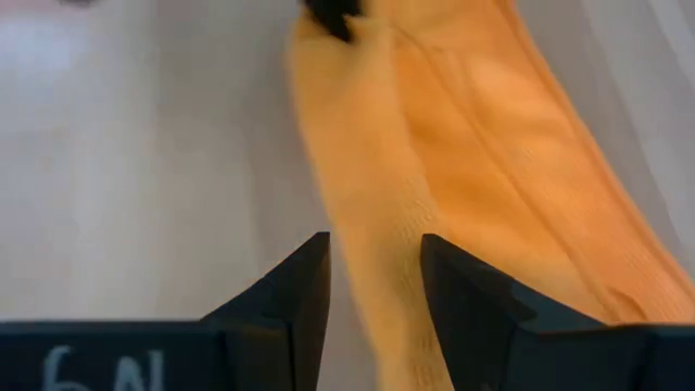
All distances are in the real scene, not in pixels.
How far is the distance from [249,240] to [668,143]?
0.687 ft

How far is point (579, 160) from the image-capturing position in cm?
16.8

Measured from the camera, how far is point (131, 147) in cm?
19.8

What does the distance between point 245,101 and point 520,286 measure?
171 millimetres

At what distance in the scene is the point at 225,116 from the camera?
0.20 m

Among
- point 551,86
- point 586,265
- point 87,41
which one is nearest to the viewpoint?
point 586,265

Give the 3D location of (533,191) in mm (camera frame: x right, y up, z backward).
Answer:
(88, 2, -164)

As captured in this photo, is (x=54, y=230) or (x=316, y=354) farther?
(x=54, y=230)

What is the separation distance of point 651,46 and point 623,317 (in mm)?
140

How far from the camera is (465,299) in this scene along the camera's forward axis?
0.08m

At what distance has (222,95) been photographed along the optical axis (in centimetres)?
20.0

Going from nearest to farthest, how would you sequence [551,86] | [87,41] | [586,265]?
[586,265]
[551,86]
[87,41]

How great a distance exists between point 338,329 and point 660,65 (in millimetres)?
209

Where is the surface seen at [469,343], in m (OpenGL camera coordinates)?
(0.029, -0.035, -0.083)

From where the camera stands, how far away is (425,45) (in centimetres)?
19.2

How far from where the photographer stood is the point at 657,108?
0.17 meters

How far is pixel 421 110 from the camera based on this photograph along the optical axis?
0.18 m

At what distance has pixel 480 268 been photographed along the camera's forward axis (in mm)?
81

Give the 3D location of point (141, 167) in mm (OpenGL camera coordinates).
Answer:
(-112, 16, -194)

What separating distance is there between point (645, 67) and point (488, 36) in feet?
0.26

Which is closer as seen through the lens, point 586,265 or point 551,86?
point 586,265

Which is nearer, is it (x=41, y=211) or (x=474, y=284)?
(x=474, y=284)

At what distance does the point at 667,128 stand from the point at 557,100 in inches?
2.04
